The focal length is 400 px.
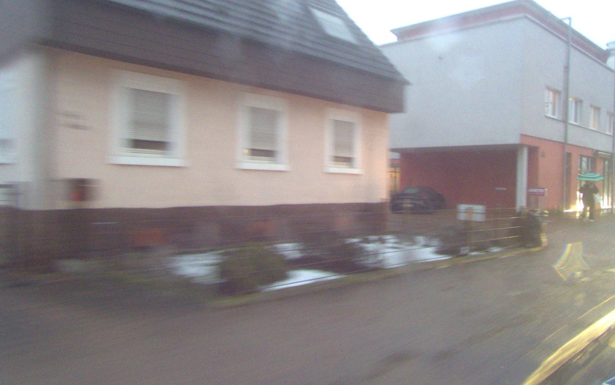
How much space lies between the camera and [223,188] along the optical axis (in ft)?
27.5

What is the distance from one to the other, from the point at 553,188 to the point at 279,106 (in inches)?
619

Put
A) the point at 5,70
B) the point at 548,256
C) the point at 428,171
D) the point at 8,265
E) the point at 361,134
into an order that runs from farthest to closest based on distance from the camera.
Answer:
the point at 428,171, the point at 361,134, the point at 548,256, the point at 5,70, the point at 8,265

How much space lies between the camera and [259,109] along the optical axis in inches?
349

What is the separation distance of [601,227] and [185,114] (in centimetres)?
1398

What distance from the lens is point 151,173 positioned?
741 centimetres

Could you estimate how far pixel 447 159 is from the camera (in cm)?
2197

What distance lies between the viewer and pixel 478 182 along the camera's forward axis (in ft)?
69.1

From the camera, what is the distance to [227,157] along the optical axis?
842cm

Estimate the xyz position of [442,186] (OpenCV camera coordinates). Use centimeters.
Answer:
(737, -33, 2219)

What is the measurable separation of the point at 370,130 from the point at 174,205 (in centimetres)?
591

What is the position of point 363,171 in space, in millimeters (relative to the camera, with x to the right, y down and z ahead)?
(1527, -565, 11055)

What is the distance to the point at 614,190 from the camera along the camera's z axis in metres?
26.1

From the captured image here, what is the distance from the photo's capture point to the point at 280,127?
30.5 ft

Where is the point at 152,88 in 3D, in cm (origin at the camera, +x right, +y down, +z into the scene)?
(-292, -187, 739)

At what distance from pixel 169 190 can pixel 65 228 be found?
1870mm

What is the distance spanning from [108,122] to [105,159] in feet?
2.10

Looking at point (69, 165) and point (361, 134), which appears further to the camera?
point (361, 134)

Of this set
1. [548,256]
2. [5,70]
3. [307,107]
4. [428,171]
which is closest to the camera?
[5,70]

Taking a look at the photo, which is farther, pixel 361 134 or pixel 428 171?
pixel 428 171

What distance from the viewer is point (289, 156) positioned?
943cm

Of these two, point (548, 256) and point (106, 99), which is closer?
point (106, 99)

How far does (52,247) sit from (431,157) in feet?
64.7
